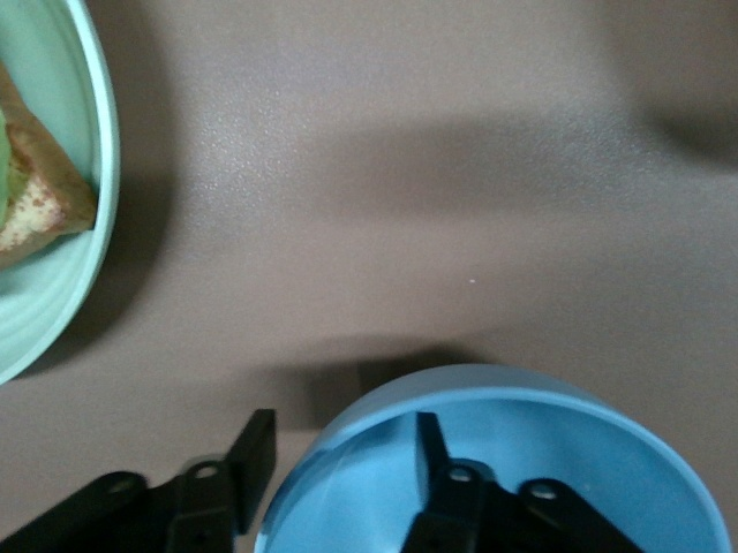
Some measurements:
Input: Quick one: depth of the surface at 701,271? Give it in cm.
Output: The distance from the camera to the surface at 701,271 is 15.9 cm.
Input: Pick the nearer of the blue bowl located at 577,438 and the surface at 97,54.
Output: Comparing the blue bowl located at 577,438 and the surface at 97,54, the smaller distance from the camera belongs to the surface at 97,54.
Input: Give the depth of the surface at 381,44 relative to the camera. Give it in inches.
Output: Relative to the camera, the surface at 381,44 sits at a depth of 5.6 in.
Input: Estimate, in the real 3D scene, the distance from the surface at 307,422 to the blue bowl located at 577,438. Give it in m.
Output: The distance of the surface at 307,422 from the blue bowl located at 577,438 is about 0.099 m.
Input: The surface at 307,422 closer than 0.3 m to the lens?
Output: yes
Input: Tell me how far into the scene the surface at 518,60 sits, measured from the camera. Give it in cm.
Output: The range from the camera to the surface at 518,60 is 14.3 cm.
